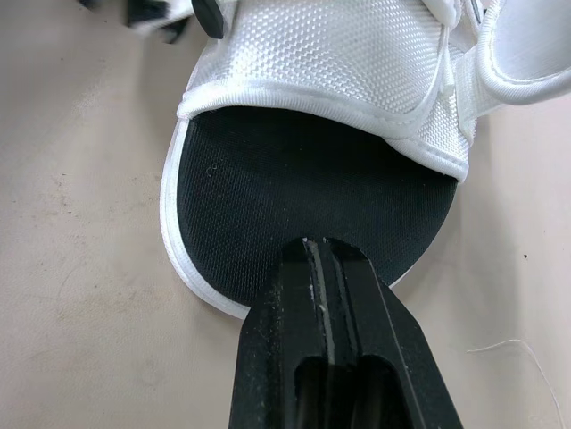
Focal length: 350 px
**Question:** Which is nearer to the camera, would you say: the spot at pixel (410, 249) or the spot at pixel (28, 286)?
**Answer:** The spot at pixel (28, 286).

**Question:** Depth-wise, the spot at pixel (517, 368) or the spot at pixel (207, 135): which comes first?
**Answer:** The spot at pixel (207, 135).

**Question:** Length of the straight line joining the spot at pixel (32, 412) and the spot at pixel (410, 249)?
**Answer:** Around 11.4cm.

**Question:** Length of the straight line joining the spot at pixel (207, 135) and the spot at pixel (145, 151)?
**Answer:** Around 2.1cm.

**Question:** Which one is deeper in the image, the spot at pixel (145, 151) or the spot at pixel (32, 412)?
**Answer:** The spot at pixel (145, 151).

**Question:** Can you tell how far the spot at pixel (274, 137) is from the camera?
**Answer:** Around 10.1cm.

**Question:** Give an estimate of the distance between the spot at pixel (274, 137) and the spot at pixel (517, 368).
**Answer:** Around 12.5cm.

